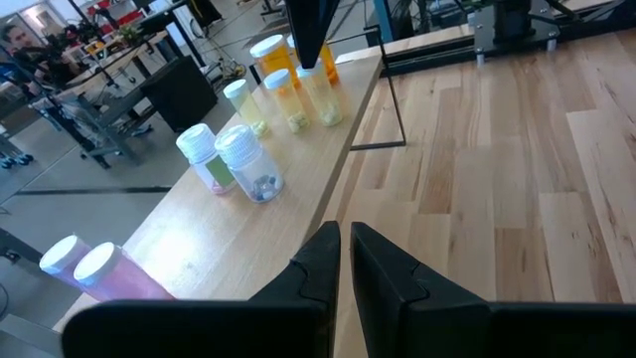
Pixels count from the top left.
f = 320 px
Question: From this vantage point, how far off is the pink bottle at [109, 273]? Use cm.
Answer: approximately 18.5 cm

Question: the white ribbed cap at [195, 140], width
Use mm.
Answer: approximately 31 mm

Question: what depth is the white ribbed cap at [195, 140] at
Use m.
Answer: approximately 0.278 m

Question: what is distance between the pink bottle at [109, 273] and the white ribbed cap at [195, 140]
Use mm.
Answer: approximately 129 mm

